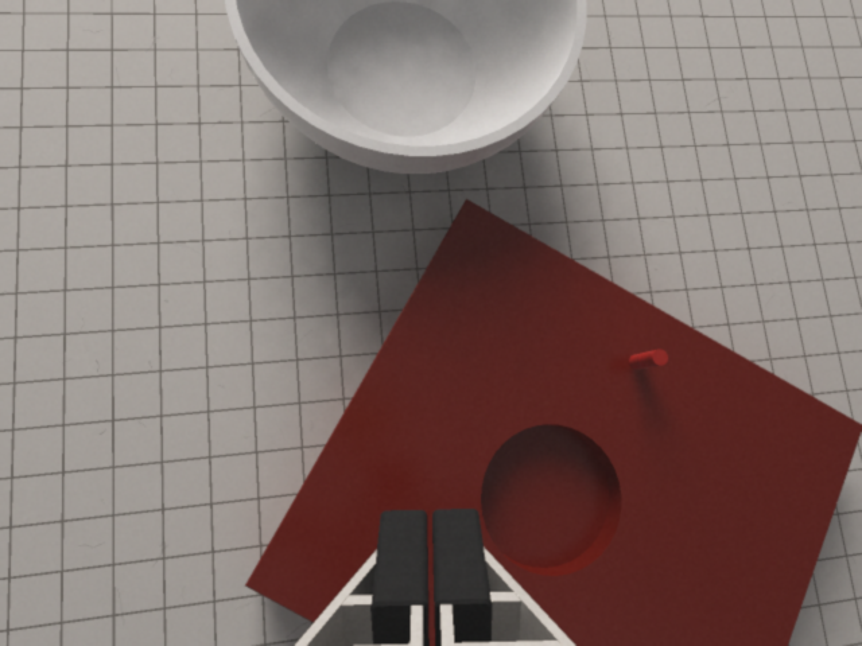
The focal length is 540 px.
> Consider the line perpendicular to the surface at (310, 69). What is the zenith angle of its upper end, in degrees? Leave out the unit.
34
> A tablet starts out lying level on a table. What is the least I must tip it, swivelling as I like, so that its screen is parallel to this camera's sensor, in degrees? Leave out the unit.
12
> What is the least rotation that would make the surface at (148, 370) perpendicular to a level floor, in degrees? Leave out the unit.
90
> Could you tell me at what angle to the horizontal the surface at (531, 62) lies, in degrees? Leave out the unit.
52
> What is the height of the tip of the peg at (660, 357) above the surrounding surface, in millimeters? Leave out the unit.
16
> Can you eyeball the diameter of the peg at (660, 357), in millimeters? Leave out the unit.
5
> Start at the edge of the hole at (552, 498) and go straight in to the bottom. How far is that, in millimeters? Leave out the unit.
10
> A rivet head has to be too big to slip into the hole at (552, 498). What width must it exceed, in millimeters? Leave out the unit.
48
